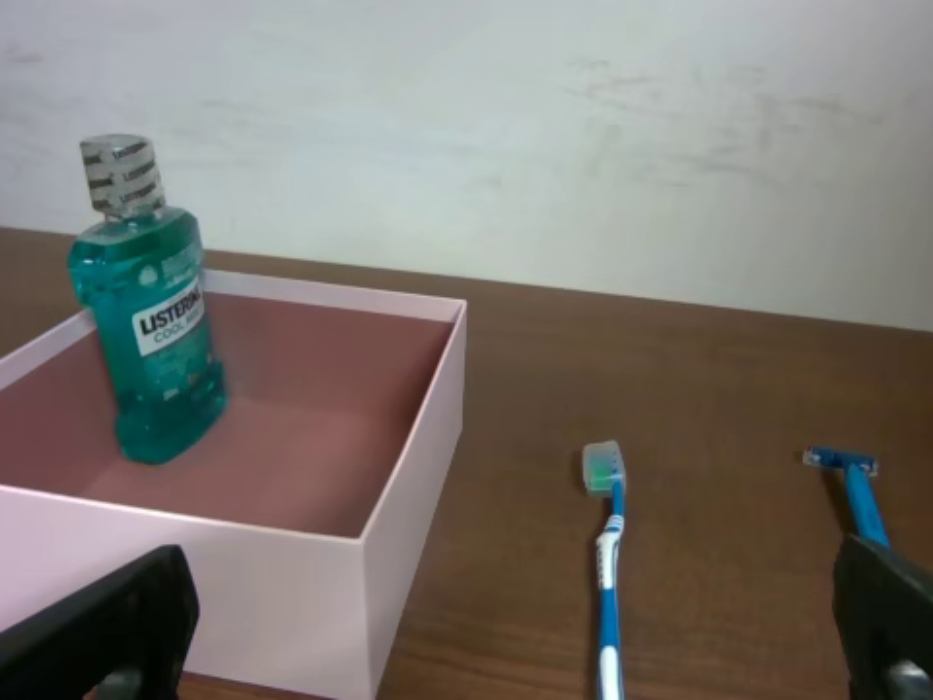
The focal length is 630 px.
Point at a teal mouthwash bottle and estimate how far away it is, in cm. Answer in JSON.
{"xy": [137, 255], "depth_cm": 30.6}
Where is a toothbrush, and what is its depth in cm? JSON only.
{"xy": [603, 455], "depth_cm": 37.4}
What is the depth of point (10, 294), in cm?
53.7
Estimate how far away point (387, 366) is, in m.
0.39
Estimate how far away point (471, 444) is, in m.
0.40
